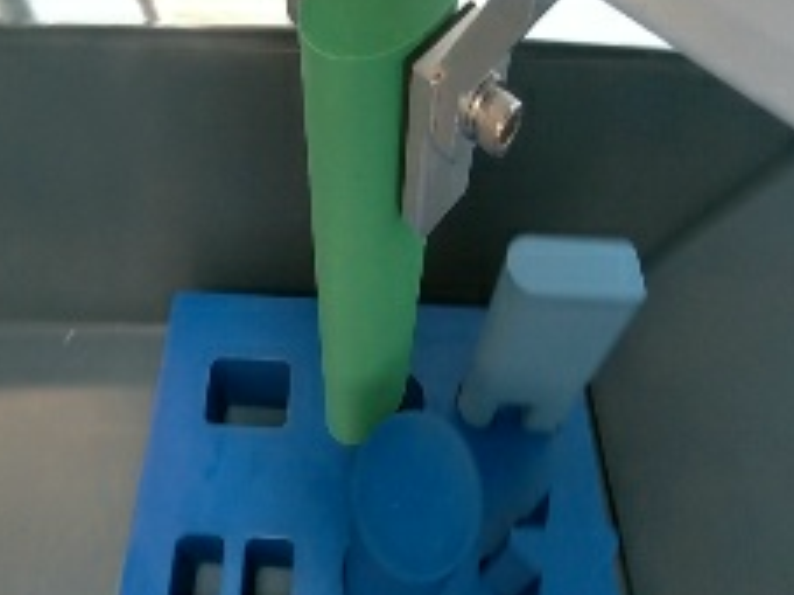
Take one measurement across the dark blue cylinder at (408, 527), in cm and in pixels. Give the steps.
Physical size ≈ 3.7 cm
Opposite edges: (355, 524), (477, 533)
Size in pixels = sqrt((477 - 355)^2 + (533 - 524)^2) = 122 px
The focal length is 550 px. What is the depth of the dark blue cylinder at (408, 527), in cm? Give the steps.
Distance from the camera = focal length * physical size / size in pixels = 550 * 3.7 / 122 = 16.7 cm
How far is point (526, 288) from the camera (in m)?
0.20
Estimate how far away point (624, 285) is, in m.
0.21
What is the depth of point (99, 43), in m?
0.27
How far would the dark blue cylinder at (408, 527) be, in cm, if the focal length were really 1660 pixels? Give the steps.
Distance from the camera = focal length * physical size / size in pixels = 1660 * 3.7 / 122 = 50.3 cm
